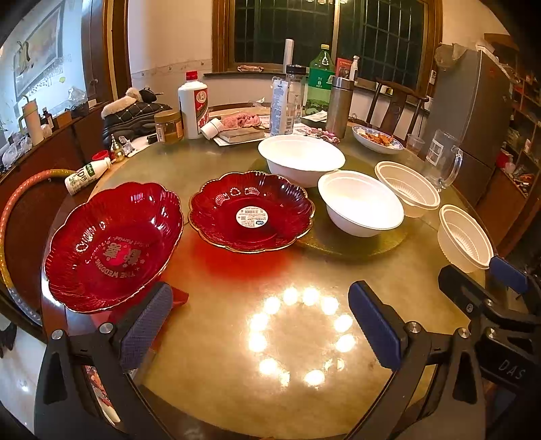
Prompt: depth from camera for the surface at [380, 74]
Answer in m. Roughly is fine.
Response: 1.36

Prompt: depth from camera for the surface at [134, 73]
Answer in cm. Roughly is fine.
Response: 124

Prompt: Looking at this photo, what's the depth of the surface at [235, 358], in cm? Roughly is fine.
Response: 18

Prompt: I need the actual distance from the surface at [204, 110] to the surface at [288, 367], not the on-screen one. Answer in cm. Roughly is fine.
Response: 55

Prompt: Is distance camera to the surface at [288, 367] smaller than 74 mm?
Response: nope

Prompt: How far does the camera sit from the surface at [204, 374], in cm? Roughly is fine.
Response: 16

